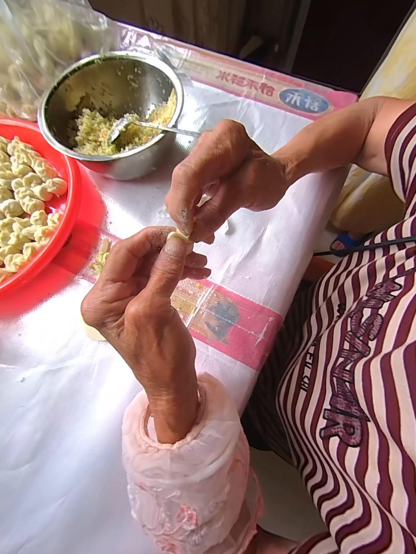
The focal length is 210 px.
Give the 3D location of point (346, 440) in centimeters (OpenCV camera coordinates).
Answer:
(11.0, 13.0, 16.7)

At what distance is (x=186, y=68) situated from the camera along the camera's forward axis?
0.390m

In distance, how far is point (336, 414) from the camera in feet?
0.608

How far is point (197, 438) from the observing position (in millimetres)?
148

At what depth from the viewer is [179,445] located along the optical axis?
144mm

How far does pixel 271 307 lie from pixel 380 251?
133 mm

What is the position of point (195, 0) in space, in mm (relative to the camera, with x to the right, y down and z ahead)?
(-52, -1164, 886)

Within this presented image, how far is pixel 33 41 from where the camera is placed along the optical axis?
1.085 ft

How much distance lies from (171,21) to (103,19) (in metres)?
0.872

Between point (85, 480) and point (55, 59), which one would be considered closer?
point (85, 480)

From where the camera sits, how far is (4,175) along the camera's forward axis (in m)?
0.311

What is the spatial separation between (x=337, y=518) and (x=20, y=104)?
66.2 centimetres

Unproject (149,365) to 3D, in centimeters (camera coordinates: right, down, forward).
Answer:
(-3.6, 5.5, 13.1)

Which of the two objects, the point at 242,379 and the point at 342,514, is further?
the point at 242,379

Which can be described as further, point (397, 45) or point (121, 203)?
point (397, 45)

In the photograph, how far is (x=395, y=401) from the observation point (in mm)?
138

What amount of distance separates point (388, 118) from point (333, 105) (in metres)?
0.159

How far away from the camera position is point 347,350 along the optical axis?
19.7cm

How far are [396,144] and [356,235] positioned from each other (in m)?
1.044

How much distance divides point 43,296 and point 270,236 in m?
0.320

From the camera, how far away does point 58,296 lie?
28.4 centimetres

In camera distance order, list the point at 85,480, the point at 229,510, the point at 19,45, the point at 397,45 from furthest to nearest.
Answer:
the point at 397,45 → the point at 19,45 → the point at 85,480 → the point at 229,510

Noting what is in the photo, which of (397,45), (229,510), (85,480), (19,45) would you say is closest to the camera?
(229,510)
